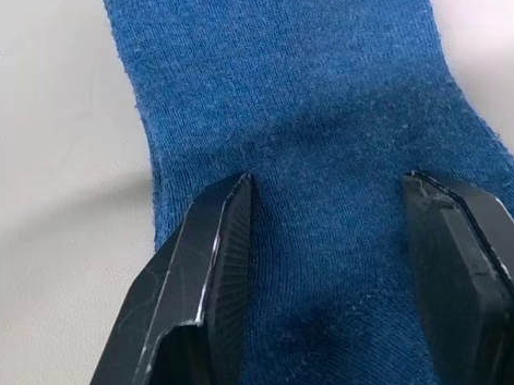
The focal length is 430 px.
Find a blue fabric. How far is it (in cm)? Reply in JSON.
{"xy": [267, 2], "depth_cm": 10.5}
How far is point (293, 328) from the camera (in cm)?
8.6
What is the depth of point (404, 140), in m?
0.099
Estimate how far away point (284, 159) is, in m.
0.097
